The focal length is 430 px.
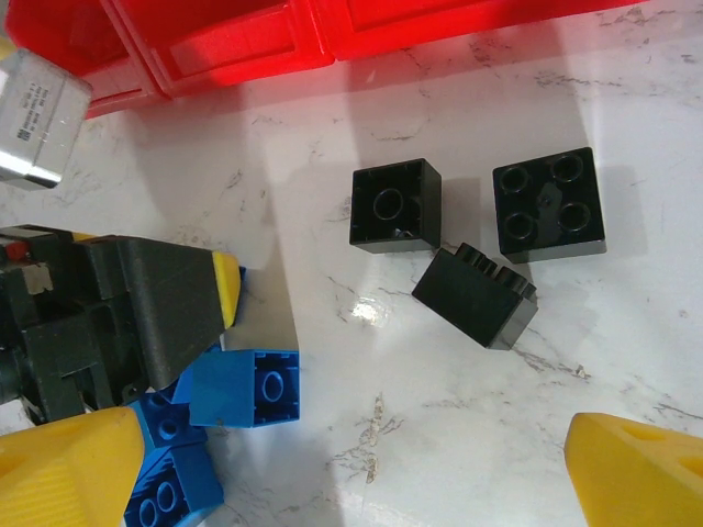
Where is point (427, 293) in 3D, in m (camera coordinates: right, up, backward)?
(0.025, -0.009, -0.144)

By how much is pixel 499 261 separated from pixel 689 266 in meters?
0.058

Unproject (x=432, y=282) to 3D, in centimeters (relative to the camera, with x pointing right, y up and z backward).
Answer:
(2.7, -0.5, -14.4)

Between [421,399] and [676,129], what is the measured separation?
13.0 centimetres

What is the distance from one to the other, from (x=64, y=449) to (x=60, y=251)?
108 millimetres

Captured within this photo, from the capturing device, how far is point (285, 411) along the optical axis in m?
0.195

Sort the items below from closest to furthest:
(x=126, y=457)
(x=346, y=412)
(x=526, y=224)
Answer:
(x=126, y=457) < (x=526, y=224) < (x=346, y=412)

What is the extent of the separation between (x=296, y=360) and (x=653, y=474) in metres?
0.156

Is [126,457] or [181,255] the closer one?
[126,457]

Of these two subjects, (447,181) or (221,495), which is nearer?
(447,181)

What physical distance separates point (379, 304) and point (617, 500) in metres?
0.120

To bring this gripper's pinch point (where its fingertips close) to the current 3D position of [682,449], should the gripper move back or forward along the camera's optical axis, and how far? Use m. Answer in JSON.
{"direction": "back", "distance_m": 0.021}

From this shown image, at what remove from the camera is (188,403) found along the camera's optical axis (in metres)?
0.224

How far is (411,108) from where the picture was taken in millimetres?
198

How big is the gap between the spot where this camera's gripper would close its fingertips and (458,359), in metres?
0.084

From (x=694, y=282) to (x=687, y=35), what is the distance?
8.4 centimetres

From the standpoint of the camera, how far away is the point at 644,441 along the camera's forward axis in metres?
0.075

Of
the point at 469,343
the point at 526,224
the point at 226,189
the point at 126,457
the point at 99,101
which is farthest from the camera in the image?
the point at 99,101

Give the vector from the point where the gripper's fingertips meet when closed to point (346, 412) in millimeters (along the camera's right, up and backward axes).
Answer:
(-3, -27, -94)

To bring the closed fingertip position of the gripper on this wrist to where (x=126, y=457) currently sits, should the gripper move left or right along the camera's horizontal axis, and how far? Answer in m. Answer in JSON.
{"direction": "left", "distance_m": 0.047}

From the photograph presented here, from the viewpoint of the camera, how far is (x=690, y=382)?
0.421 feet

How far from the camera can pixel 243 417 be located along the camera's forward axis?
0.176m

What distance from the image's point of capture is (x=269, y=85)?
25.3cm

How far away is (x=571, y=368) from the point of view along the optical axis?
14.6 centimetres

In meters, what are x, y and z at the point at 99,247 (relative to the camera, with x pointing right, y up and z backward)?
(-0.088, 0.007, -0.150)

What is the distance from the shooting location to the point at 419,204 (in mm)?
161

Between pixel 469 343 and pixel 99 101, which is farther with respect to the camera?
pixel 99 101
